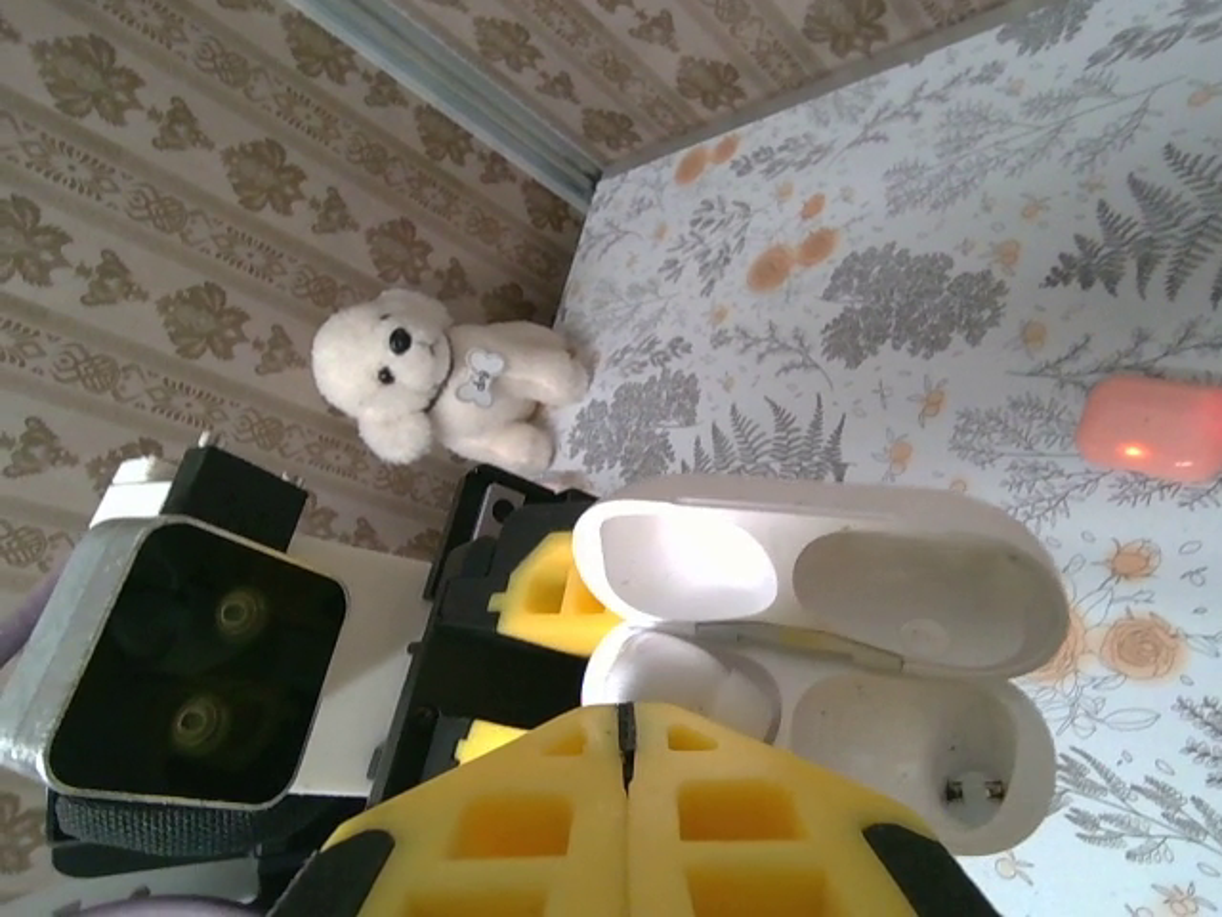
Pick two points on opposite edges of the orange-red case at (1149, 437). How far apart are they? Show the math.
True span ≈ 4.5 cm
Opposite edges: (1146, 475), (1156, 378)
Span in pixels = √((1156 − 1146)² + (475 − 378)²) = 98 px
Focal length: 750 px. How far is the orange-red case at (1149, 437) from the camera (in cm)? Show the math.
Depth = focal length × true span ÷ span in pixels = 750 × 4.5 ÷ 98 = 34.4 cm
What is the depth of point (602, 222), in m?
0.775
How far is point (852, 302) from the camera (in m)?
0.502
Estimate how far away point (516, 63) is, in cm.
72.8
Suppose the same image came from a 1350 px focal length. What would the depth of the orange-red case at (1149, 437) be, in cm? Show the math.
Depth = focal length × true span ÷ span in pixels = 1350 × 4.5 ÷ 98 = 62.0 cm
